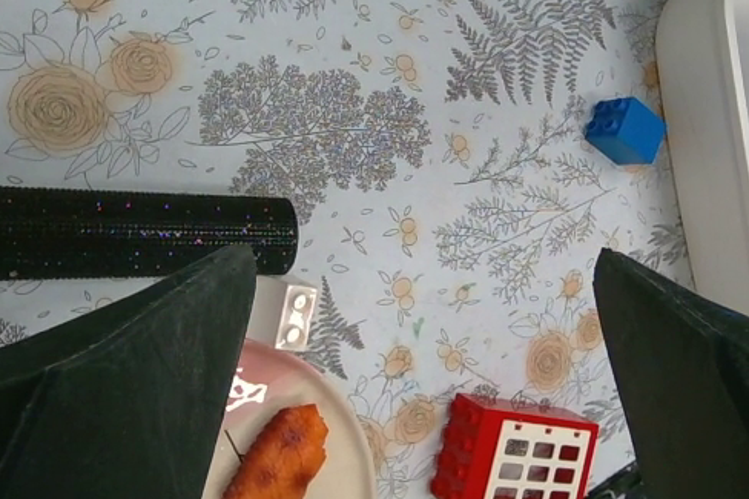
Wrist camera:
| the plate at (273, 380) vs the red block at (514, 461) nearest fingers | the plate |
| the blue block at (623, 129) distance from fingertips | 28.7 centimeters |
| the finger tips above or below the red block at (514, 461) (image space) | above |
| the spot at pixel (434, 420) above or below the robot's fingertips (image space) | below |
